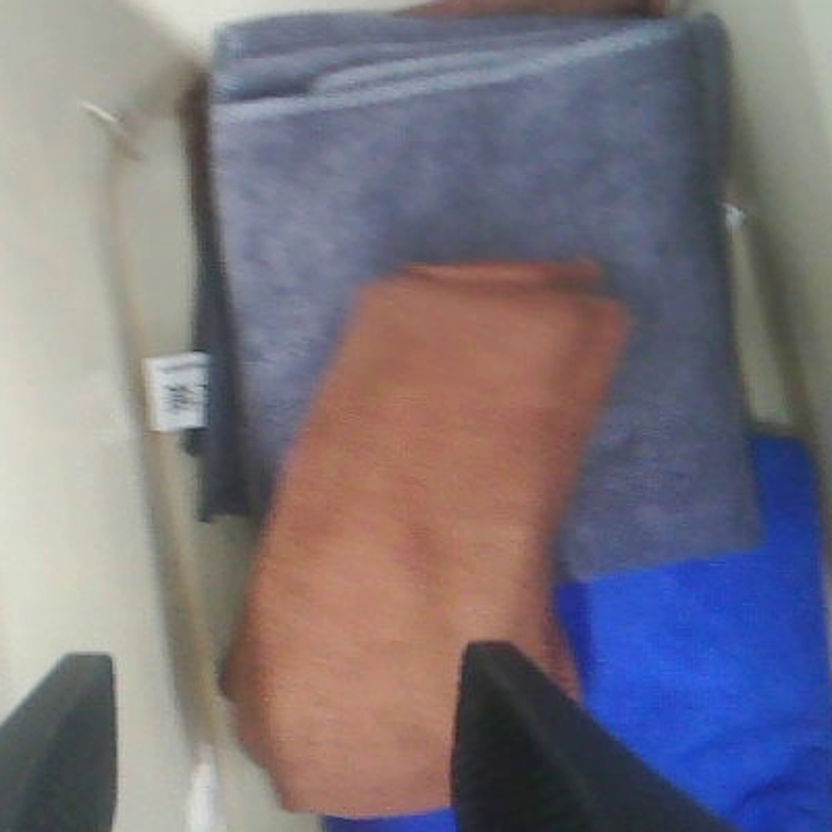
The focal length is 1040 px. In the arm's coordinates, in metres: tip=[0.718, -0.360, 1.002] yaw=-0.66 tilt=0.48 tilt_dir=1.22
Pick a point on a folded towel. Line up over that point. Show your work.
Folded towel: pixel (431, 494)
Going straight down, the gripper lands at: (359, 616)
Offset right in the image ≈ 0.022 m
Offset up in the image ≈ 0.037 m
Image right, in the arm's axes = (cos(yaw), sin(yaw)) = (cos(-0.66), sin(-0.66)) = (0.790, -0.613)
Image up, in the arm's axes = (-sin(yaw), cos(yaw)) = (0.613, 0.790)
Move = offset right * image right + offset up * image up = 0.022 * (0.790, -0.613) + 0.037 * (0.613, 0.790) = (0.040, 0.016) m
Target = tip + move = (0.718, -0.360) + (0.040, 0.016) = (0.758, -0.344) m
Length of the move = sqrt(0.040^2 + 0.016^2) = 0.043 m
Lined up before the move (within 0.02 m)? 0.043 >= 0.02, so no
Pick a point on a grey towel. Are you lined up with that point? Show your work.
Grey towel: pixel (444, 157)
Going straight down, the gripper lands at: (359, 616)
Offset right in the image ≈ 0.027 m
Offset up in the image ≈ 0.154 m
Image right, in the arm's axes = (cos(yaw), sin(yaw)) = (cos(-0.66), sin(-0.66)) = (0.790, -0.613)
Image up, in the arm's axes = (-sin(yaw), cos(yaw)) = (0.613, 0.790)
Move = offset right * image right + offset up * image up = 0.027 * (0.790, -0.613) + 0.154 * (0.613, 0.790) = (0.116, 0.105) m
Target = tip + move = (0.718, -0.360) + (0.116, 0.105) = (0.834, -0.255) m
Length of the move = sqrt(0.116^2 + 0.105^2) = 0.156 m
Lined up (within 0.02 m)? 0.156 >= 0.02, so no
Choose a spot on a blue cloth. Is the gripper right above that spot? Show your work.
Blue cloth: pixel (712, 677)
Going straight down, the gripper lands at: (359, 616)
Offset right in the image ≈ 0.114 m
Offset up in the image ≈ -0.021 m
Image right, in the arm's axes = (cos(yaw), sin(yaw)) = (cos(-0.66), sin(-0.66)) = (0.790, -0.613)
Image up, in the arm's axes = (-sin(yaw), cos(yaw)) = (0.613, 0.790)
Move = offset right * image right + offset up * image up = 0.114 * (0.790, -0.613) + (-0.021) * (0.613, 0.790) = (0.077, -0.086) m
Target = tip + move = (0.718, -0.360) + (0.077, -0.086) = (0.795, -0.446) m
Length of the move = sqrt(0.077^2 + (-0.086)^2) = 0.115 m
Lined up (within 0.02 m)? 0.115 >= 0.02, so no
